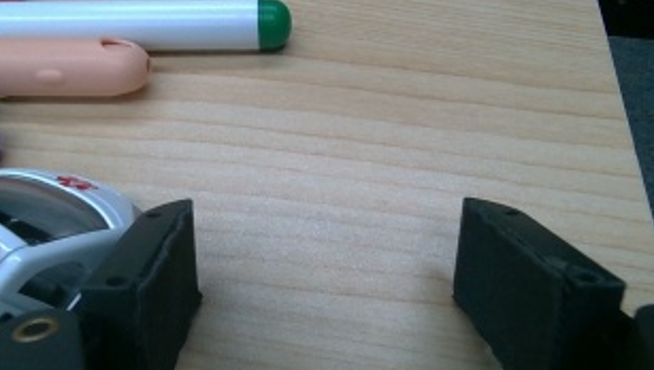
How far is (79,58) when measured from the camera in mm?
124

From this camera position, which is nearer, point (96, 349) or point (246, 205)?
point (96, 349)

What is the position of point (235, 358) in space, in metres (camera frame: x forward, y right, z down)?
(0.098, -0.020, 0.038)

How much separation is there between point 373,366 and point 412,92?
0.268ft

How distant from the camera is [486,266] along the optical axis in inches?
3.29

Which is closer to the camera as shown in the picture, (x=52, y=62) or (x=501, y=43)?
(x=52, y=62)

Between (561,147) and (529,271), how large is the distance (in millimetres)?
77

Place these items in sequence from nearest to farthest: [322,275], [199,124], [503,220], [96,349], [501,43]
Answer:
[96,349] < [503,220] < [322,275] < [199,124] < [501,43]

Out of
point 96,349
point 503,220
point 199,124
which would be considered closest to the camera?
point 96,349

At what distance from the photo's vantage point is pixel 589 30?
164 millimetres

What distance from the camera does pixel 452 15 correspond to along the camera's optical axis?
16.4cm

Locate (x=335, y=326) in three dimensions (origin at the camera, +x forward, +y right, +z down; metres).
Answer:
(0.103, 0.002, 0.032)

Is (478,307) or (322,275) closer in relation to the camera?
(478,307)

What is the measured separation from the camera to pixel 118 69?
0.126m

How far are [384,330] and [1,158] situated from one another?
0.364 feet

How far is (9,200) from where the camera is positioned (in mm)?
88

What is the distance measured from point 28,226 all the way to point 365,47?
0.362 feet

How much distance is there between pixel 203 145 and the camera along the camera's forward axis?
5.01 inches

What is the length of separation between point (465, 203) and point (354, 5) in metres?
0.100

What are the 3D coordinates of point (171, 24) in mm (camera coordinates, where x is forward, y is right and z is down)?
(133, -46, -47)

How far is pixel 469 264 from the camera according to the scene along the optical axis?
89 millimetres

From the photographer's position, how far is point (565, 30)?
163mm

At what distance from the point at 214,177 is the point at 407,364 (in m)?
0.066
